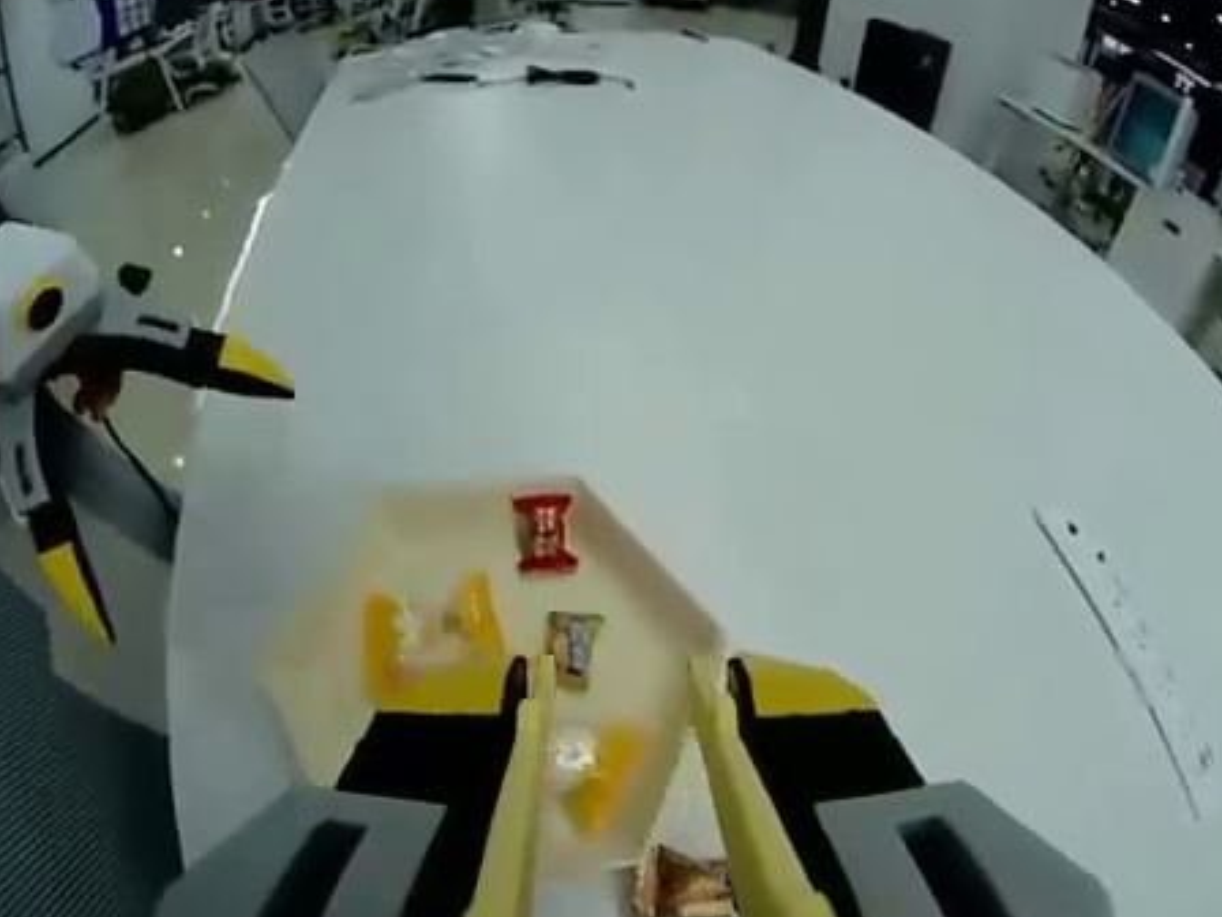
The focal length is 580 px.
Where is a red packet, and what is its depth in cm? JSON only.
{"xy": [544, 536], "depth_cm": 29.3}
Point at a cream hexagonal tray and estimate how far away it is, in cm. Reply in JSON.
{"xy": [421, 536], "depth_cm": 30.0}
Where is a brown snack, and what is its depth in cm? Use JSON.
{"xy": [574, 631], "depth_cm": 26.4}
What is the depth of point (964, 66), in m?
1.976
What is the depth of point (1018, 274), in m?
0.608
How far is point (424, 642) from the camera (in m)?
0.245
